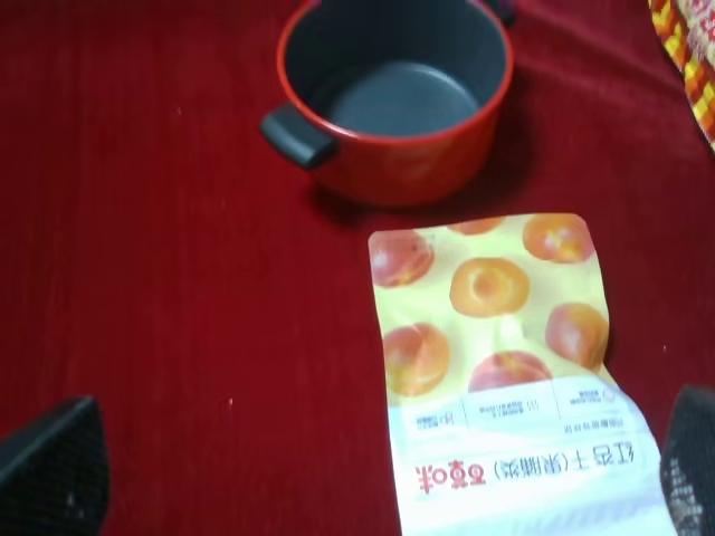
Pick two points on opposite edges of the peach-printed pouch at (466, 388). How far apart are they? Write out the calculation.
Real span ≈ 12.3 cm
Edge pixels: (386, 398), (607, 373)
Span in the image = √((607 - 386)² + (398 - 373)²) = 222 px
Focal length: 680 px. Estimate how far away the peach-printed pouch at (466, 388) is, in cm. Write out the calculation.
Distance from the camera = focal length × real span / span in the image = 680 × 12.3 / 222 = 37.7 cm
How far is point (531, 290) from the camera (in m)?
0.395
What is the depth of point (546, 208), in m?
0.444
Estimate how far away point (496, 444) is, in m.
0.355
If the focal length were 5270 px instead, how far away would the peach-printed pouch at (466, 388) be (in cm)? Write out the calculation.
Distance from the camera = focal length × real span / span in the image = 5270 × 12.3 / 222 = 292.0 cm
